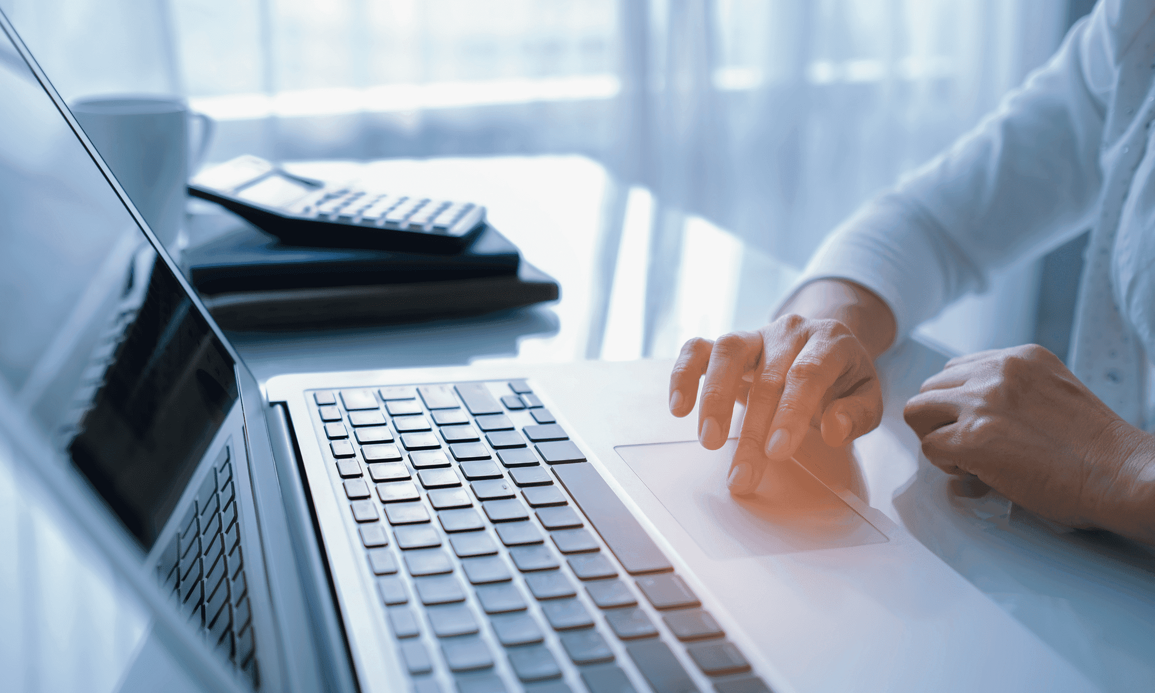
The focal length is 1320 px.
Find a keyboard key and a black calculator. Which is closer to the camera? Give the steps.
Keyboard key: pixel (612, 520), depth ≈ 49.6 cm
Black calculator: pixel (336, 210), depth ≈ 79.2 cm
Compare the depths: 49.6 < 79.2
Answer: keyboard key
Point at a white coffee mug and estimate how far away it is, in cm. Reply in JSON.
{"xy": [148, 153], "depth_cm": 74.9}
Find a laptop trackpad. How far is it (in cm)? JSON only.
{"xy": [746, 515], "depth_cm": 51.7}
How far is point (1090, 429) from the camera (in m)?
0.566
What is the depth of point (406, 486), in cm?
51.1
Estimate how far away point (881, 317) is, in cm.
74.6
